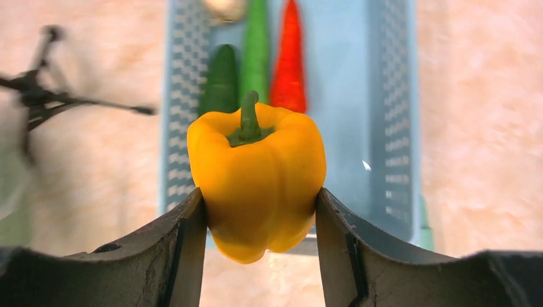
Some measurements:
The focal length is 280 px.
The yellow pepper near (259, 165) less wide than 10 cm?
yes
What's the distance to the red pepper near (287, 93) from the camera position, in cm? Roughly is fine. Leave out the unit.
28
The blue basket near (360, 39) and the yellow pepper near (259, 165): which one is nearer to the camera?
yellow pepper
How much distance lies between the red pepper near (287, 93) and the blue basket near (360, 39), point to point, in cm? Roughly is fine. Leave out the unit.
10
